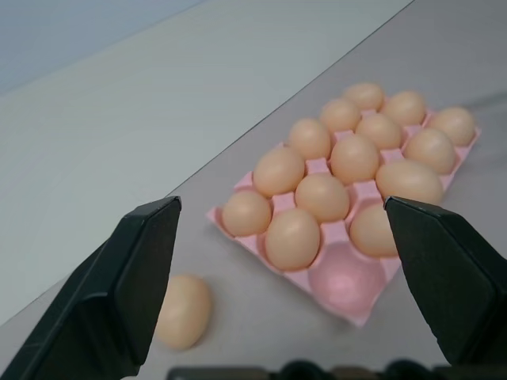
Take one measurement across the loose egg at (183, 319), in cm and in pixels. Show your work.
True span ≈ 4.6 cm
Edge pixels: (175, 349), (196, 276)
Span in pixels = sqrt((196 - 175)^2 + (349 - 276)^2) = 76 px
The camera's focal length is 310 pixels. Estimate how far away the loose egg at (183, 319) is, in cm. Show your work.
Depth = focal length * true span / span in pixels = 310 * 4.6 / 76 = 18.8 cm
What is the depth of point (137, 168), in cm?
33.4
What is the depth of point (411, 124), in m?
0.290
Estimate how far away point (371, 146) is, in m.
0.256
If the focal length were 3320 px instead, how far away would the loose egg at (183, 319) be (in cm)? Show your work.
Depth = focal length * true span / span in pixels = 3320 * 4.6 / 76 = 200.9 cm
